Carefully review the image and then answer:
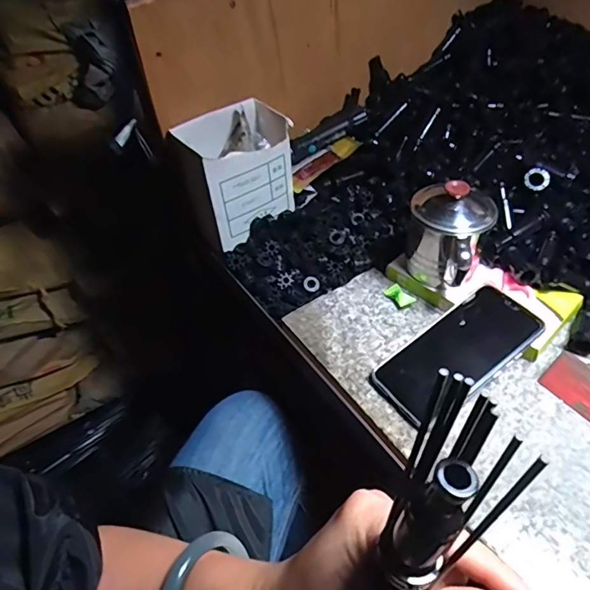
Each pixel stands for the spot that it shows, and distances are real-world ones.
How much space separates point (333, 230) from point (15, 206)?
0.643 meters

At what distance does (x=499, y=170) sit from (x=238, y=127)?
330 mm

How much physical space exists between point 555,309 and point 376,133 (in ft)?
1.115

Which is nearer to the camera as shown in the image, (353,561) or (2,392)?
(353,561)

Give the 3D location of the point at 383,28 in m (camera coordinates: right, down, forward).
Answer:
(0.125, -0.377, 0.671)

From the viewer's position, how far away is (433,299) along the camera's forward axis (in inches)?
20.17

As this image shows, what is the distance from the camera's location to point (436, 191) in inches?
19.87

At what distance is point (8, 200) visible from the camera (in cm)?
87.8

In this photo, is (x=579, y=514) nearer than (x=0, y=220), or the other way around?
(x=579, y=514)

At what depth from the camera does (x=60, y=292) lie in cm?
105.2

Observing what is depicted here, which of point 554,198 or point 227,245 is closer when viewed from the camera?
point 554,198

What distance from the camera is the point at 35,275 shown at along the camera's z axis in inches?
38.73

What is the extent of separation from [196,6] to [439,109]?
0.348 meters

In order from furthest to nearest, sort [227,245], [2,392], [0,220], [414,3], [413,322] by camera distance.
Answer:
[2,392] > [0,220] > [414,3] > [227,245] > [413,322]

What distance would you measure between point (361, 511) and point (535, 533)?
216 mm

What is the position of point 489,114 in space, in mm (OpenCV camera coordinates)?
(269, -250, 656)

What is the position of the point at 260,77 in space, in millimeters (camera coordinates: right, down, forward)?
(-42, -265, 578)

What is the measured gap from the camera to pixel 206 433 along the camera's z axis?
0.539m

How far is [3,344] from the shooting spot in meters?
1.123

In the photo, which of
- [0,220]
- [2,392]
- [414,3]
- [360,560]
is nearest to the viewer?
[360,560]

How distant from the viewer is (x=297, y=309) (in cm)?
53.3

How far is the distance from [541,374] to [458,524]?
339 mm

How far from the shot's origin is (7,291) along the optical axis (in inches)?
38.96
